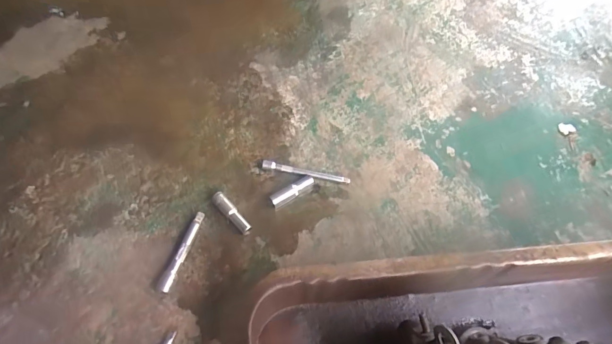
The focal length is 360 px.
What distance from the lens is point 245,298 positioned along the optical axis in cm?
52.0

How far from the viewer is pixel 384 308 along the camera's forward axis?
1.717ft

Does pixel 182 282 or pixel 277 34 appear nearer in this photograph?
pixel 182 282

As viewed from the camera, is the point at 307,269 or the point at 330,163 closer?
the point at 307,269

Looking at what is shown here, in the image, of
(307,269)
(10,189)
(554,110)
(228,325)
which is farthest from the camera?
(554,110)

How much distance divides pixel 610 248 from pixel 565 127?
316 mm

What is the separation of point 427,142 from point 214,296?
17.94 inches

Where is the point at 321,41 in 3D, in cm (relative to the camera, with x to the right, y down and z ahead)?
(3.4, -28.5, 79.8)

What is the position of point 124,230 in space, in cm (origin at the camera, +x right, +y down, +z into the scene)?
(-27.6, 8.9, 55.5)

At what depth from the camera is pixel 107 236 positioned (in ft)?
1.803

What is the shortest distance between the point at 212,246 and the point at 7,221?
0.308 m

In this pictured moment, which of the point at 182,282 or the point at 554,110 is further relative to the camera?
the point at 554,110

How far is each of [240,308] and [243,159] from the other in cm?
25.1

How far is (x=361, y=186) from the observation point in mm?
627

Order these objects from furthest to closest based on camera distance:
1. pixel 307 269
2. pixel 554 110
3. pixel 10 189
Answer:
1. pixel 554 110
2. pixel 10 189
3. pixel 307 269

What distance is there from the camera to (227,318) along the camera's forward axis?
1.650ft

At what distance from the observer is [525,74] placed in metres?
0.784

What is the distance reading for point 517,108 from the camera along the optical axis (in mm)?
732

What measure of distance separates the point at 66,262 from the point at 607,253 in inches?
29.33

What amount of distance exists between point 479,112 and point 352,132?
26.4 centimetres

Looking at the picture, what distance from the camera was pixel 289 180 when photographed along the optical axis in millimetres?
617

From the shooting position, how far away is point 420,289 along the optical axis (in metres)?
0.519

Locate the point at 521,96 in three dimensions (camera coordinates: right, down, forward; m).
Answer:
(0.444, -0.156, 0.751)
